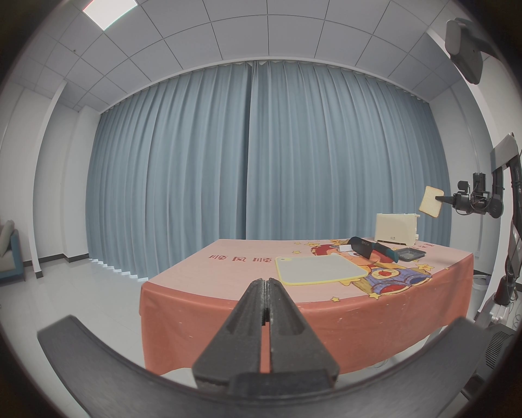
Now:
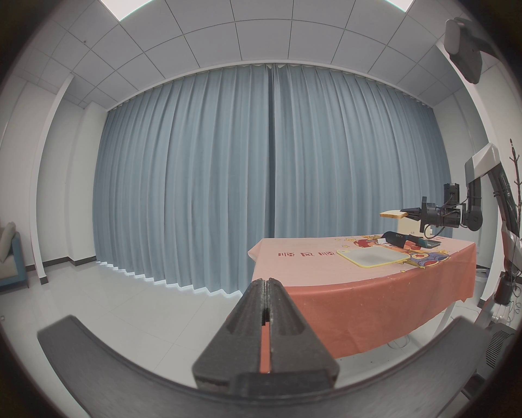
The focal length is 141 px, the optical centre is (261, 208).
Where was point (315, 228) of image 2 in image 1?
[290, 229]
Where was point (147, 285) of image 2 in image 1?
[132, 281]
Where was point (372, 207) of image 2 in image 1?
[356, 207]
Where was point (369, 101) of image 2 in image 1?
[356, 95]
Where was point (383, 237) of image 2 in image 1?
[349, 243]
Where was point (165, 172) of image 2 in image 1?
[147, 173]
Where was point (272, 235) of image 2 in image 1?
[244, 236]
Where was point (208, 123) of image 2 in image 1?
[186, 124]
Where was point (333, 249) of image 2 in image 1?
[276, 255]
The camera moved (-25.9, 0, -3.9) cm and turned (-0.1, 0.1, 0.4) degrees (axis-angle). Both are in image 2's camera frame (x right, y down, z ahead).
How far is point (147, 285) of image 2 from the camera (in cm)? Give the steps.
Match in image 1: (132, 281)
Lens distortion: too large to triangulate
Estimated depth ~ 131.1 cm
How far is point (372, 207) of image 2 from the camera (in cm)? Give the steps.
Match in image 1: (356, 207)
Lens distortion: too large to triangulate
Estimated depth ~ 130.1 cm
